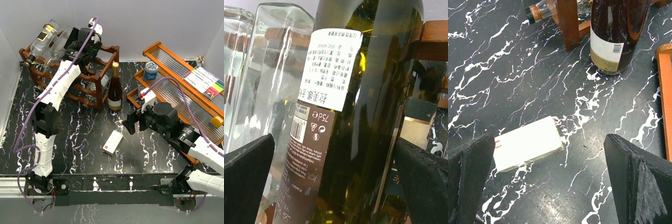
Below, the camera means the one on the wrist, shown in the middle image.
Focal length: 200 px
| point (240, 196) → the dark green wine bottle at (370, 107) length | 81 mm |
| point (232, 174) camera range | 89 mm |
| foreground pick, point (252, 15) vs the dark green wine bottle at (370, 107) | the dark green wine bottle at (370, 107) |
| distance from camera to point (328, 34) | 117 mm |
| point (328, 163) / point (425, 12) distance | 327 mm |
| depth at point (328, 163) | 115 mm |
